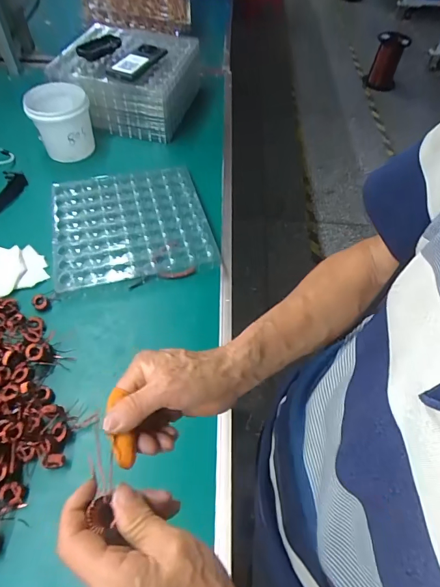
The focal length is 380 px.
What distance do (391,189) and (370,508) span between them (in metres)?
0.257

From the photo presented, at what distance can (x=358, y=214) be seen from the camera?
1779 mm

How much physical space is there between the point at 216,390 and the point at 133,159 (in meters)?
0.753

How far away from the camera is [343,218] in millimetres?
1764

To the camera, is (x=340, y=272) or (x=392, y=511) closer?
(x=392, y=511)

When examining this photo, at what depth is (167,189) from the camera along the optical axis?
0.780 meters

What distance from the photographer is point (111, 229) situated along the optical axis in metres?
0.704

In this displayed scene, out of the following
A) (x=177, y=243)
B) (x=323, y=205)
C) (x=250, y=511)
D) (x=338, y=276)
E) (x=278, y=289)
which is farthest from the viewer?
(x=323, y=205)

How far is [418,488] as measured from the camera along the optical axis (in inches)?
8.12

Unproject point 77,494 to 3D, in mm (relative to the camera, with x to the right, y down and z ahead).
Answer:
(-95, 135, 252)

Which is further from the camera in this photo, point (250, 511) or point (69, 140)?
point (250, 511)

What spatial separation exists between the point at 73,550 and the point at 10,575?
31.1cm

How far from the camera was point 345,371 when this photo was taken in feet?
1.069

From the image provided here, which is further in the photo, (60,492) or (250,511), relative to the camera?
(250,511)

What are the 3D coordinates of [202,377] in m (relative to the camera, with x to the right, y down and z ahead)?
(-0.015, 0.068, 0.305)

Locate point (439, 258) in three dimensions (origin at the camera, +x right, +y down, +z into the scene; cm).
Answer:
(12.8, -2.1, 21.9)

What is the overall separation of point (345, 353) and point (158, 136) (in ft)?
2.429

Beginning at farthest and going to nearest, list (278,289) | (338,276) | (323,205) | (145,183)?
(323,205) → (278,289) → (145,183) → (338,276)

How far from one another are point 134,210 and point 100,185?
10.1cm

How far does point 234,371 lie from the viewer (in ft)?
1.056

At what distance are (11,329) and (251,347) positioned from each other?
0.430m

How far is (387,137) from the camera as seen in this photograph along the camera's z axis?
2253 millimetres

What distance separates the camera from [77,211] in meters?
0.738
